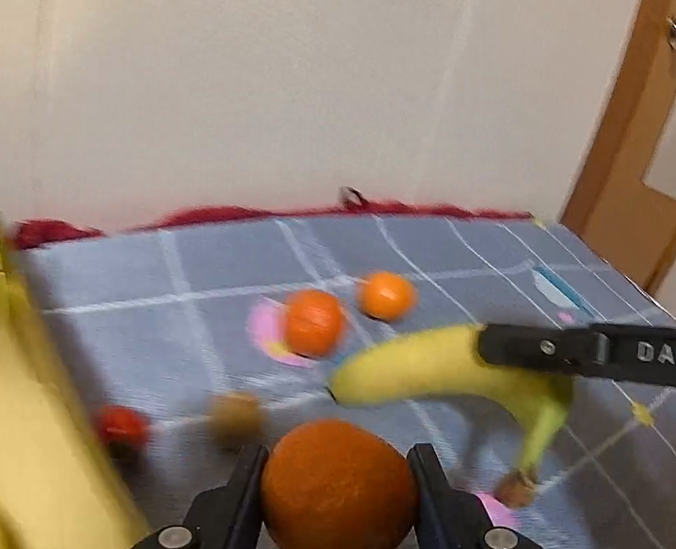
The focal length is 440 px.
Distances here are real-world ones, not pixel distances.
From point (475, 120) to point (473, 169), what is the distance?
0.071 meters

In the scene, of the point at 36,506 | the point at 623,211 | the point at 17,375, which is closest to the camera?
the point at 36,506

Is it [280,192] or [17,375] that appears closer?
[17,375]

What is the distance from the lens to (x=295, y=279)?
339 millimetres

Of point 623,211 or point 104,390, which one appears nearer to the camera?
point 104,390

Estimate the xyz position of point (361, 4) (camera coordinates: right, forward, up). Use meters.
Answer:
(0.022, 0.361, 0.258)

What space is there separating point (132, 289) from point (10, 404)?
0.406 feet

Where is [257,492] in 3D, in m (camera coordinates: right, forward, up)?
(-0.019, 0.093, -0.050)

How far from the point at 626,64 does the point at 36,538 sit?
970 millimetres

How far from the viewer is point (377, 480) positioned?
0.091 m

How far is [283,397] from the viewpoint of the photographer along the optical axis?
234 mm

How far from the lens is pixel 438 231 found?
0.486 metres

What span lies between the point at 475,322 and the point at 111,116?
34.6cm

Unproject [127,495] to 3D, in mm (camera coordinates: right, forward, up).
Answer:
(-93, 159, -94)

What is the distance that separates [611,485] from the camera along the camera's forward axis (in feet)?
0.733

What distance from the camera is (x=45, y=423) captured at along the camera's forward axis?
0.175 m

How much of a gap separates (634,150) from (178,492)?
3.119 ft

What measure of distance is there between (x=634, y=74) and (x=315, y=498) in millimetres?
884

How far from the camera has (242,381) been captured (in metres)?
0.237

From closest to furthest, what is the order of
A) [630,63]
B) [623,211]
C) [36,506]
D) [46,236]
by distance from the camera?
[36,506], [46,236], [630,63], [623,211]

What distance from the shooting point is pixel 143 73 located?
0.308 m

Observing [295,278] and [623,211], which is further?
[623,211]

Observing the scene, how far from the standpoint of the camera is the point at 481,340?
7.53 inches
